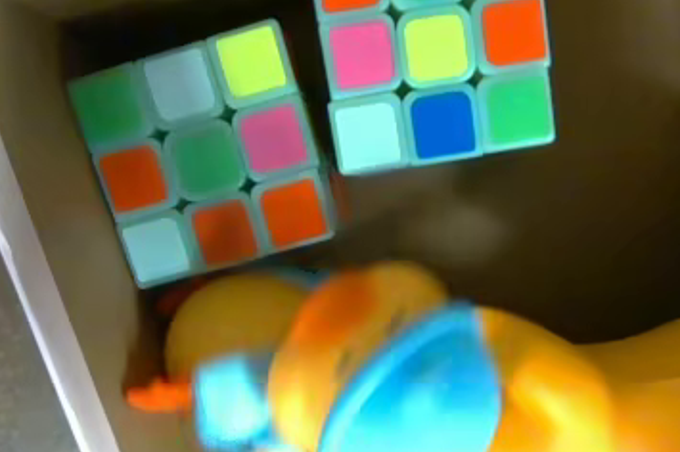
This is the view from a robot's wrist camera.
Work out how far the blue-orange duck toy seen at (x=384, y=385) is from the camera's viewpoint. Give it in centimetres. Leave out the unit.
13.8
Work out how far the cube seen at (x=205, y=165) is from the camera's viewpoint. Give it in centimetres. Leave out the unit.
16.0
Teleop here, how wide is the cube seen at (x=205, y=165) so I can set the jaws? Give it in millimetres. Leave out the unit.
18
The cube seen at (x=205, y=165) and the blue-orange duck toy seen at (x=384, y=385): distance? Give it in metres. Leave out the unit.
0.074
